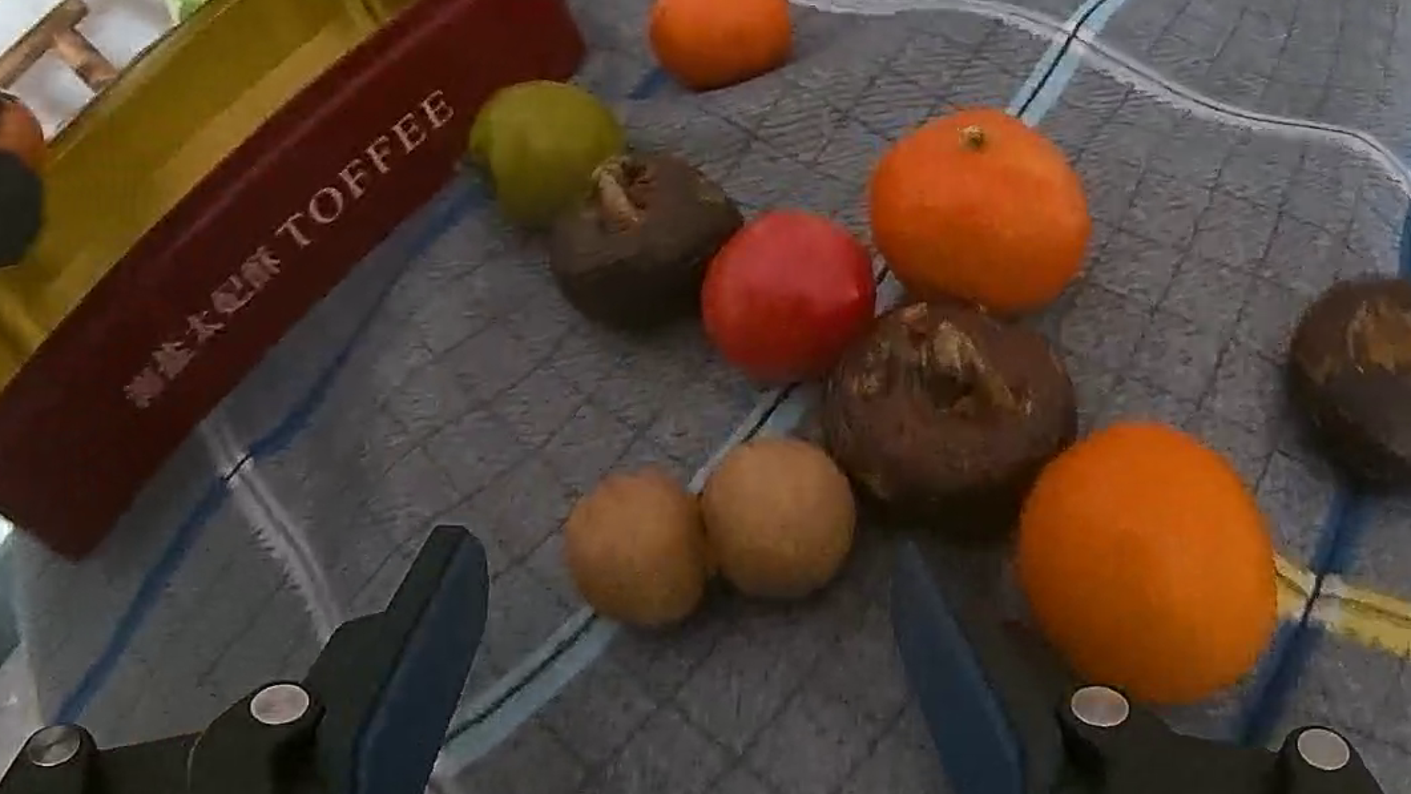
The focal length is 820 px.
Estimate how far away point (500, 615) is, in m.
0.137
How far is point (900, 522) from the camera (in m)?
0.121
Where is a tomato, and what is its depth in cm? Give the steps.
Pixel: (789, 289)
Opposite edges: (730, 359), (845, 228)
Size in the image = √((845 - 730)² + (359 - 228)²) = 174 px
Actual size ≈ 3.1 cm
Depth = focal length · actual size / size in the image = 820 · 3.1 / 174 = 14.6 cm
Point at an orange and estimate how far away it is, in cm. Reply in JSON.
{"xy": [1144, 547], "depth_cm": 8.5}
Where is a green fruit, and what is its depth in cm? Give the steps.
Pixel: (537, 138)
Opposite edges: (493, 189), (589, 93)
Size in the image = √((589 - 493)² + (189 - 93)²) = 136 px
Actual size ≈ 3.1 cm
Depth = focal length · actual size / size in the image = 820 · 3.1 / 136 = 18.7 cm
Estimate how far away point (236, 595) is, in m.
0.158
